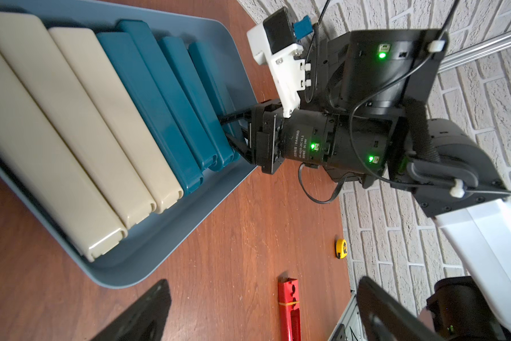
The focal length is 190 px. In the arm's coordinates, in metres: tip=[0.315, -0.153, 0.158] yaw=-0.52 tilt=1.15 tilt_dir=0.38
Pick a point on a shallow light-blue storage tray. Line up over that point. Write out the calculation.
Shallow light-blue storage tray: pixel (125, 266)
Spot straight below the gripper: (161, 268)
Gap right in the image: about -0.016 m
Gap up in the image: about 0.001 m
Image right, in the arm's axes = (cos(yaw), sin(yaw)) = (cos(-0.52), sin(-0.52)) = (0.868, -0.497)
Image up, in the arm's axes = (-sin(yaw), cos(yaw)) = (0.497, 0.868)
Move = gap right * image right + gap up * image up = -0.016 * (0.868, -0.497) + 0.001 * (0.497, 0.868) = (-0.013, 0.009) m
Target = tip + move = (0.315, -0.153) + (-0.013, 0.009) = (0.302, -0.144) m
Distance to move = sqrt((-0.013)^2 + 0.009^2) = 0.016 m
Lined up already (within 0.02 m)? 0.016 < 0.02, so yes
